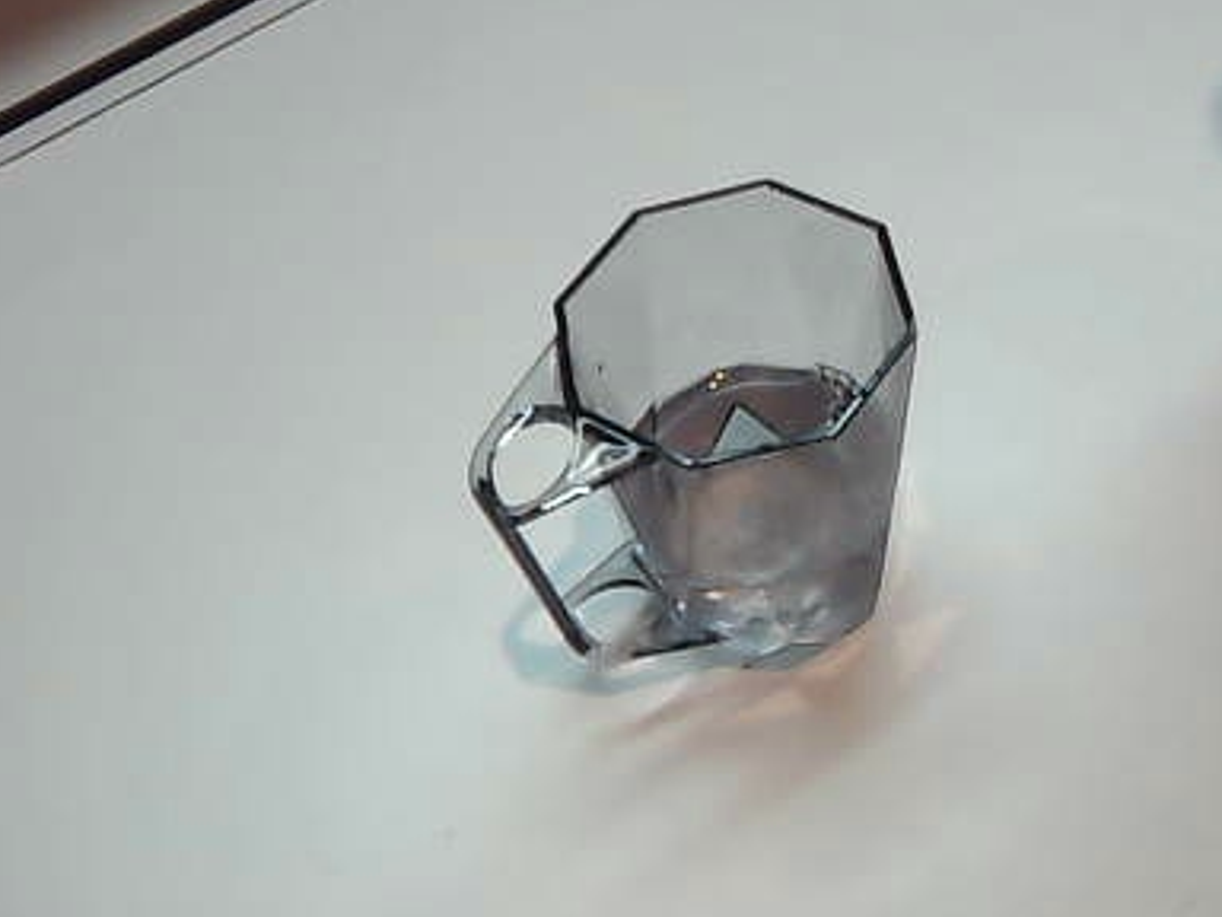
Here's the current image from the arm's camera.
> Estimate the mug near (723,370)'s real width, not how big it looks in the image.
0.088 metres.
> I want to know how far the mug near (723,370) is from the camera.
0.379 metres.
